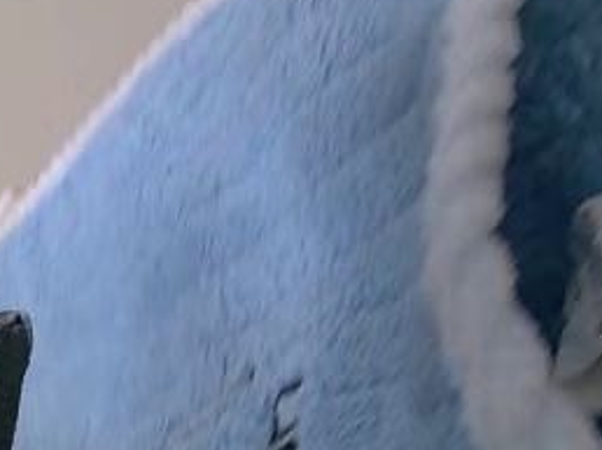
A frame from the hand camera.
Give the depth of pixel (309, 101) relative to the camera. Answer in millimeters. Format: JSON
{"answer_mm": 112}

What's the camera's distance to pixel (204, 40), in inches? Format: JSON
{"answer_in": 5.1}

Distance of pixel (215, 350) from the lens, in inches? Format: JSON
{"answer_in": 4.7}

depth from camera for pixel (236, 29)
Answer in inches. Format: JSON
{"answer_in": 4.9}

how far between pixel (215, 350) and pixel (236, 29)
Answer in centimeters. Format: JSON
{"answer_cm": 4.3}

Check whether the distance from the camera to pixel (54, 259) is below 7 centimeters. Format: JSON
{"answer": false}

